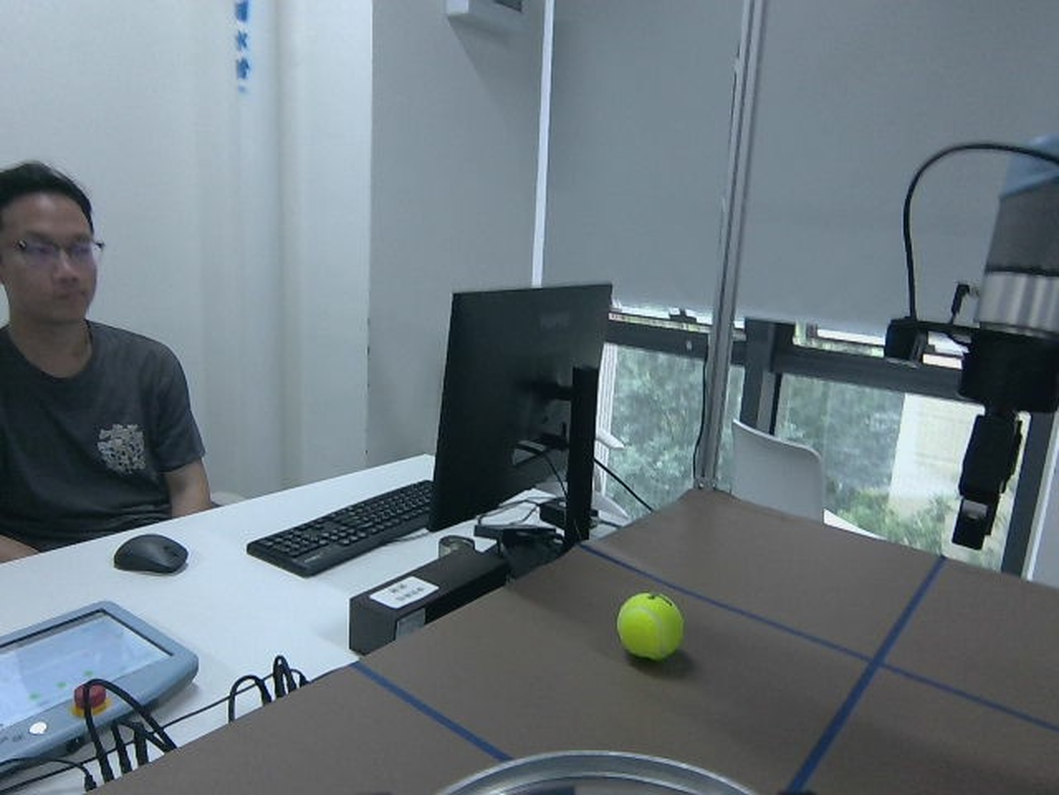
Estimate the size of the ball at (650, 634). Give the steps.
True span ≈ 6.4 cm
Endpoints: (650, 593), (650, 658)
Apparent span = 658 - 593 = 65 px
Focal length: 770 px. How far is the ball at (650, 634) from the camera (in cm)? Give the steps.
Distance from the camera = focal length * true span / apparent span = 770 * 6.4 / 65 = 75.8 cm
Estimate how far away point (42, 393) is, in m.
1.356
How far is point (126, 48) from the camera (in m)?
2.080
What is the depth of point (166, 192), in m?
2.232
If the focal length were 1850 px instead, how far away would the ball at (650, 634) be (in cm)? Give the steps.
Distance from the camera = focal length * true span / apparent span = 1850 * 6.4 / 65 = 182.2 cm
